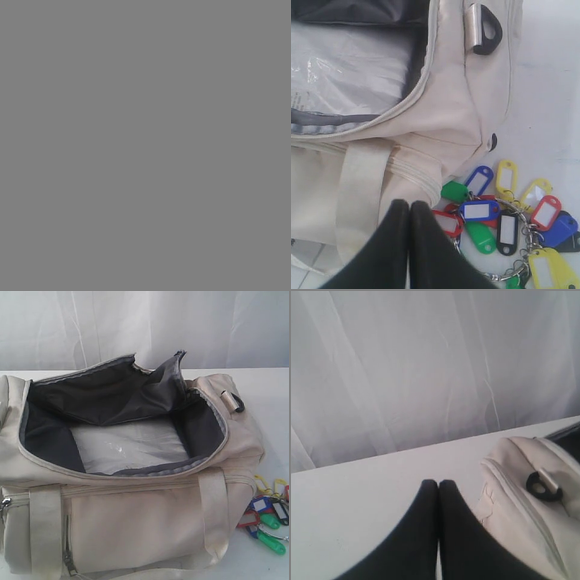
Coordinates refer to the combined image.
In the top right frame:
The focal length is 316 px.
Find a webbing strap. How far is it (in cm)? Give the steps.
Pixel: (362, 186)
Edge pixels: (337, 197), (379, 205)
Apparent size = √((379 - 337)² + (205 - 197)²) = 43 px
Physical size ≈ 3.7 cm
Distance from the camera = focal length × physical size / apparent size = 316 × 3.7 / 43 = 27.2 cm
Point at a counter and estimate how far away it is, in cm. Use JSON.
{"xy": [571, 96], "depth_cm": 43.1}
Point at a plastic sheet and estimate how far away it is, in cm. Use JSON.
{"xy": [314, 70], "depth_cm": 37.7}
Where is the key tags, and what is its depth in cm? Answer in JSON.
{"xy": [507, 231], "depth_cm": 34.4}
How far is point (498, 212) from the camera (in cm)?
35.0
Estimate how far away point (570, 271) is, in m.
0.319
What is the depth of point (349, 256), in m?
0.309
